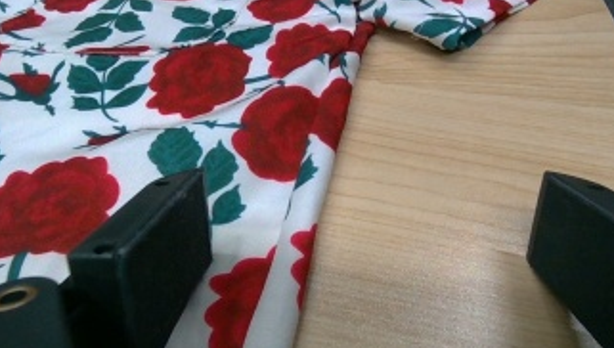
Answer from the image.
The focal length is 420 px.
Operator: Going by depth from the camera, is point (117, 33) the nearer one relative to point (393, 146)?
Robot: no
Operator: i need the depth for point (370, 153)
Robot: 126 mm
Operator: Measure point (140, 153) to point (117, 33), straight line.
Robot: 85 mm
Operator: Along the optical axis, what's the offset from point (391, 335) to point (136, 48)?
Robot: 79 mm
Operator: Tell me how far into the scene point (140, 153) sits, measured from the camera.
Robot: 120 mm
